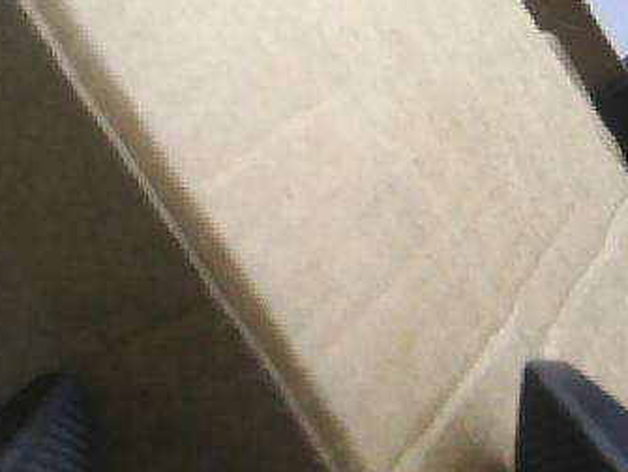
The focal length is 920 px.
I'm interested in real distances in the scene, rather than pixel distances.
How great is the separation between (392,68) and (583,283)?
0.060 meters

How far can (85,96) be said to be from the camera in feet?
0.323

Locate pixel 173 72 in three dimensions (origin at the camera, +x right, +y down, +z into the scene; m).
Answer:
(-0.017, -0.019, 0.108)

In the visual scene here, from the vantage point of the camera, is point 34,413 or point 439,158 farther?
point 439,158

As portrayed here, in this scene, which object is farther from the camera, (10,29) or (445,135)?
(445,135)

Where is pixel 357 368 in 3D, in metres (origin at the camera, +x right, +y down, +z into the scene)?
(0.005, 0.016, 0.113)

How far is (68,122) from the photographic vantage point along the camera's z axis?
0.330 feet

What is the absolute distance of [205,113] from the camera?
0.360 feet

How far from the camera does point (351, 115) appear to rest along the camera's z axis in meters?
0.136

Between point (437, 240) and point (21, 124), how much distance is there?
0.065m

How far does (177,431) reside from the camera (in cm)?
11.3

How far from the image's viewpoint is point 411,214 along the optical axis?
13.7cm

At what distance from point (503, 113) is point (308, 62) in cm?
6.4

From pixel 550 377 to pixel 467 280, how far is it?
0.109 feet

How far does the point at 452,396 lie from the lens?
0.413 feet

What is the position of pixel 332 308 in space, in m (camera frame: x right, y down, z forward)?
(0.002, 0.009, 0.114)

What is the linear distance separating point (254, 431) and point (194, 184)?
3.0 cm

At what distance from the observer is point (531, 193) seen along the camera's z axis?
17.8 centimetres

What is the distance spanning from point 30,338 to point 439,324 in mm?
55

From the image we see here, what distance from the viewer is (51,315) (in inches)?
4.46
